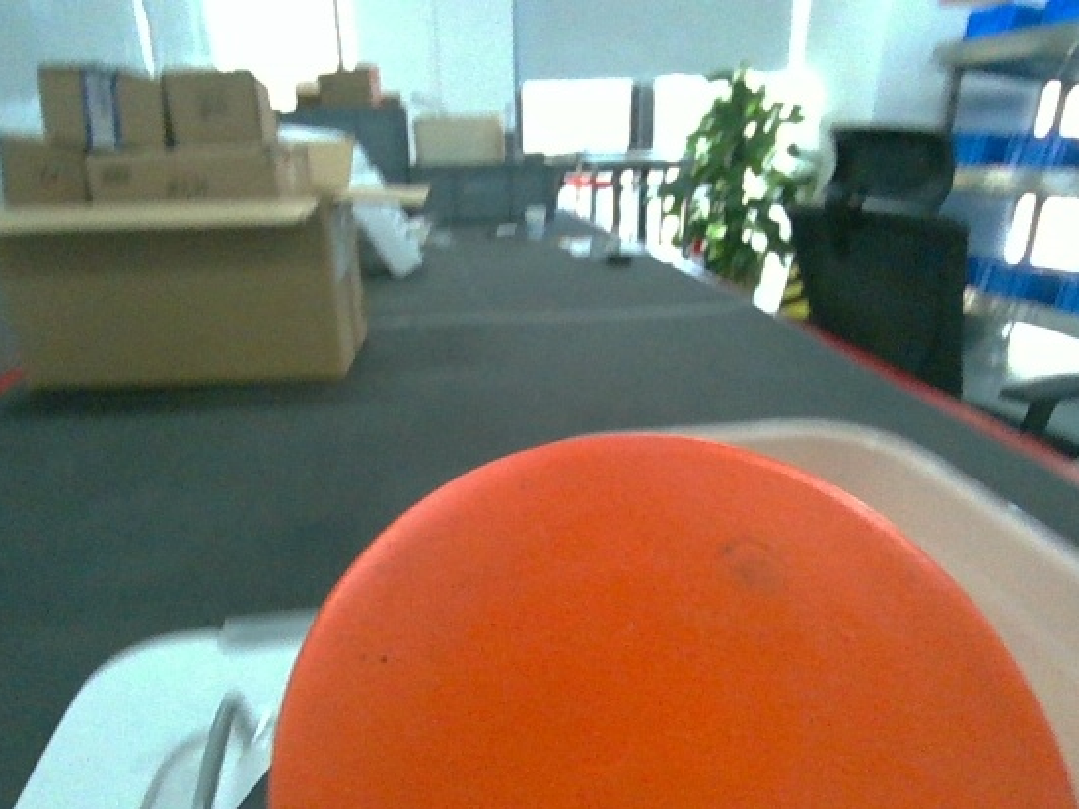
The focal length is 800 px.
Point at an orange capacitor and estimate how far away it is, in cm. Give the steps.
Location: (683, 699)
Opposite edges: (287, 690), (1030, 690)
Span in the image = 1030 − 287 = 743 px
Actual span ≈ 6.3 cm
Distance from the camera = focal length × actual span ÷ span in the image = 800 × 6.3 ÷ 743 = 6.8 cm
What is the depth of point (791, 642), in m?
0.064
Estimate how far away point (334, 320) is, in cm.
113.0
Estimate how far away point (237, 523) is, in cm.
75.3
